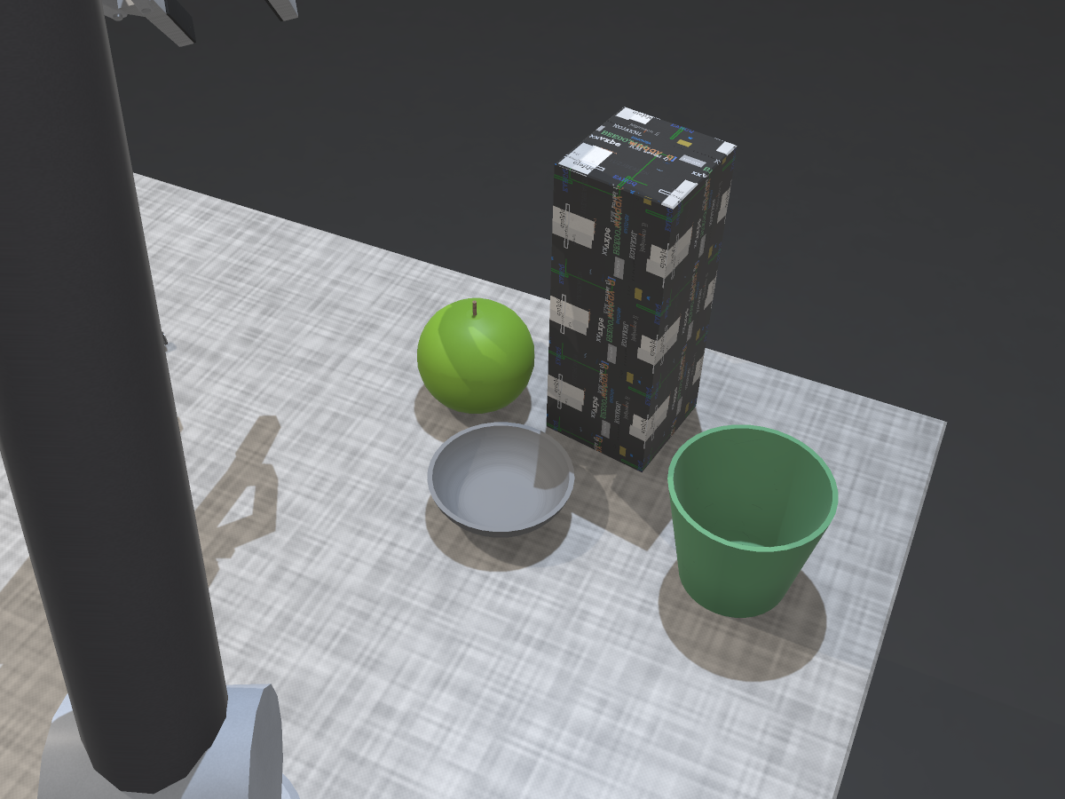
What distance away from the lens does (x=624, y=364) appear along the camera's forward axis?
0.672 m

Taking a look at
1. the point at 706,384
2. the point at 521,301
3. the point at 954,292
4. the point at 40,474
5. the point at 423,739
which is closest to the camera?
the point at 40,474

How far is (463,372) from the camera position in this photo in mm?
711

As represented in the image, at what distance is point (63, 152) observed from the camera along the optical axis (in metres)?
0.315

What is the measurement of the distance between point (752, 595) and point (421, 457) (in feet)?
0.748

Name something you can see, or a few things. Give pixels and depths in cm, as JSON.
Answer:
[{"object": "bowl", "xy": [500, 478], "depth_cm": 71.2}]

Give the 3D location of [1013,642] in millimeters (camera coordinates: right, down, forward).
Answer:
(603, 304, 1443)

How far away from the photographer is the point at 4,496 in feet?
2.302

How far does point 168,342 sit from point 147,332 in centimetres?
46.5

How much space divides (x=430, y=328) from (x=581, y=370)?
10.3 cm

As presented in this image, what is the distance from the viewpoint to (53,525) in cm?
37.1

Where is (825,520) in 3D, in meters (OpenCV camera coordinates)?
(0.152, 0.063, 0.598)

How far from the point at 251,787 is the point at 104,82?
0.268 meters

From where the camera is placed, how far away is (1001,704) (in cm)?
137.9

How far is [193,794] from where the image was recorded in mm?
437

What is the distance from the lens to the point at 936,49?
2562mm

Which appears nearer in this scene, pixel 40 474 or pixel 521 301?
pixel 40 474

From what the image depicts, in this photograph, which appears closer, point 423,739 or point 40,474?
point 40,474
